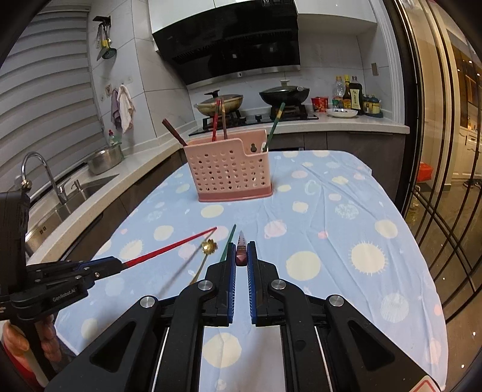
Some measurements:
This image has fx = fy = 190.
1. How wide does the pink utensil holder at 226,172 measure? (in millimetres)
Around 181 mm
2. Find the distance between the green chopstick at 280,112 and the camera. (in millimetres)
Around 378 mm
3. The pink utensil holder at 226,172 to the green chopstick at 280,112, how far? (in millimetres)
Around 183 mm
